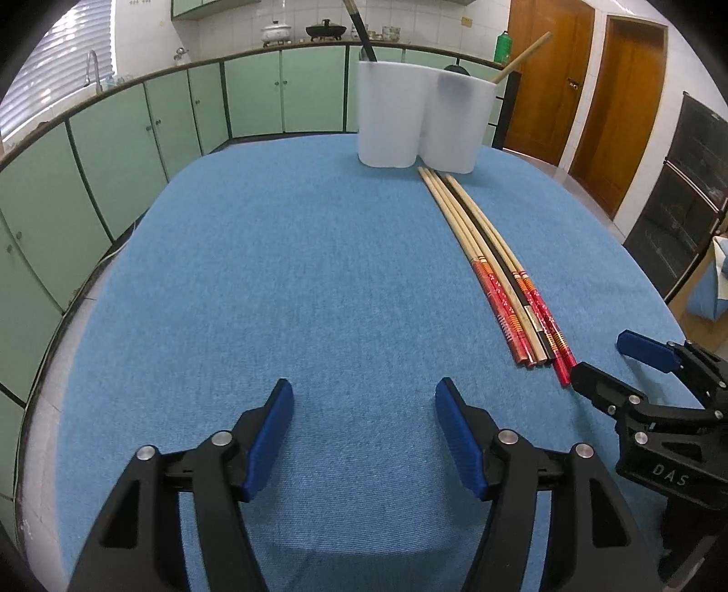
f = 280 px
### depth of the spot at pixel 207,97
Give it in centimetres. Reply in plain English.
The distance from the camera to the spot at pixel 207,97 is 125.7 centimeters.

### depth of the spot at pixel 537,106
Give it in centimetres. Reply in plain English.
The distance from the camera to the spot at pixel 537,106 is 167.8 centimeters.

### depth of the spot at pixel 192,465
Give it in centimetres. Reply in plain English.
The distance from the camera to the spot at pixel 192,465 is 6.4 centimeters.

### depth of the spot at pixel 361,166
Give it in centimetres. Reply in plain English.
The distance from the camera to the spot at pixel 361,166 is 27.8 centimeters.

